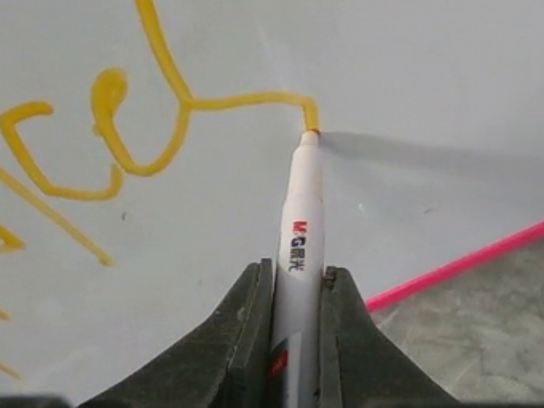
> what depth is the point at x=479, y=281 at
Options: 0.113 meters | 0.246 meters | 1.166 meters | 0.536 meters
0.246 meters
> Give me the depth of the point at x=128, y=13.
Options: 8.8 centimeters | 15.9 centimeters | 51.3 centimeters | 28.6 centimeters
15.9 centimeters
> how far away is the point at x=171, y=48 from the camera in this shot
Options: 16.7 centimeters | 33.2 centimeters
16.7 centimeters
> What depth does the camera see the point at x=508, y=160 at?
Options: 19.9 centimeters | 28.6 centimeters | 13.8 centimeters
19.9 centimeters
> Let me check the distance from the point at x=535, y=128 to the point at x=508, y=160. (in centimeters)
1.3 centimeters
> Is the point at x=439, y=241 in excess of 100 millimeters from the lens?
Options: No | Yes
Yes
